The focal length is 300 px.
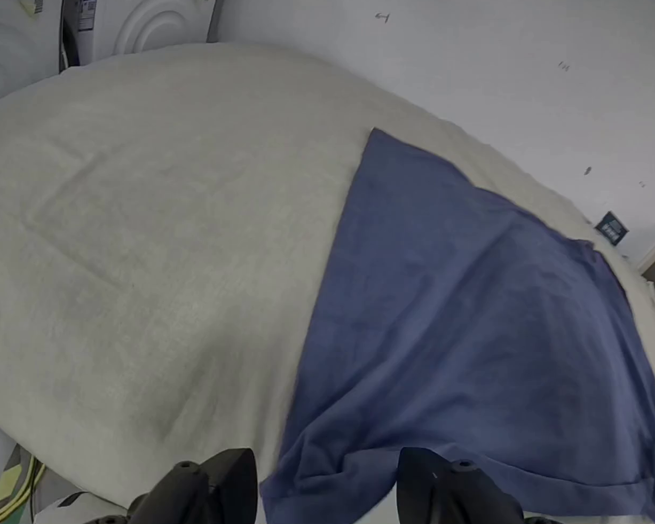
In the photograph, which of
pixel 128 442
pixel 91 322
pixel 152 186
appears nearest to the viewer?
pixel 128 442

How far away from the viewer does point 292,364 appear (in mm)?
157

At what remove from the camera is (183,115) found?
32.6cm

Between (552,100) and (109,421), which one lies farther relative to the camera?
(552,100)

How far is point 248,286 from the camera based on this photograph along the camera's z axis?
18.4cm

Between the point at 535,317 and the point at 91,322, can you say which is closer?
the point at 91,322

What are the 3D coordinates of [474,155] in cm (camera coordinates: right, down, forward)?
(34.8, -27.1, 65.9)

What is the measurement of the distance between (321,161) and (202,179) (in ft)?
0.451

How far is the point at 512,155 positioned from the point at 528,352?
3.653 ft

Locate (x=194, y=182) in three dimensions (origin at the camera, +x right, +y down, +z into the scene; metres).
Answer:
(-0.112, -0.070, 0.239)

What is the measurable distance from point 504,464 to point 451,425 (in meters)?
0.049

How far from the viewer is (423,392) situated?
160 millimetres

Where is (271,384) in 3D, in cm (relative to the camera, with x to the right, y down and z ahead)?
(-2.9, 6.3, 14.5)

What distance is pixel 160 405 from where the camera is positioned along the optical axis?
118mm

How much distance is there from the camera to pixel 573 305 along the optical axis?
0.283 metres

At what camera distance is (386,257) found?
24.4 cm

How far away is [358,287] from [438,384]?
8.5 cm

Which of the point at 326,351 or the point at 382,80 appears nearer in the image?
the point at 326,351

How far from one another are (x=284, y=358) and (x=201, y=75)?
1.769 ft

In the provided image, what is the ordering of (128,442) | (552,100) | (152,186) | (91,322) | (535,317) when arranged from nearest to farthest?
(128,442) < (91,322) < (152,186) < (535,317) < (552,100)

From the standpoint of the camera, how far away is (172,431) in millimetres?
112

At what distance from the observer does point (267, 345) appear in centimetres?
16.0

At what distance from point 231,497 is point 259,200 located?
219mm
